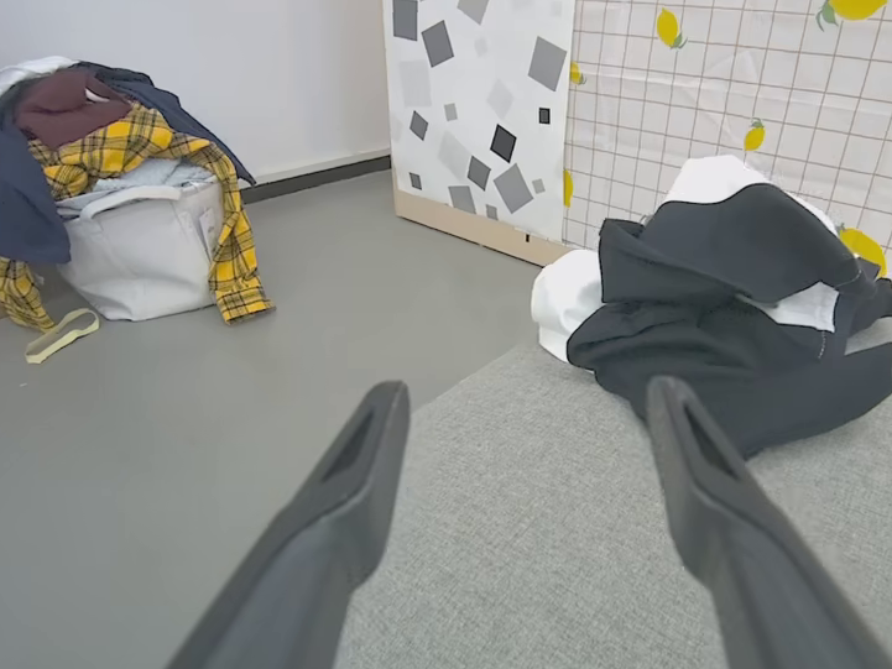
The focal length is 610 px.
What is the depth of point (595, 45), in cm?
105.1
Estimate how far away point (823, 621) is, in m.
0.064
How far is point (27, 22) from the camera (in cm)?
121.0
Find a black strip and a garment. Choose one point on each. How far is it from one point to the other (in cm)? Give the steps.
Black strip: at (343, 172), depth ≈ 187.8 cm
Garment: at (68, 104), depth ≈ 97.8 cm
Offset across the image ≈ 27.1 cm
Depth offset = 187.8 - 97.8 = 90.0 cm
Distance = √(offset across the image² + depth offset²) = √(27.1² + 90.0²) = 94.0 cm
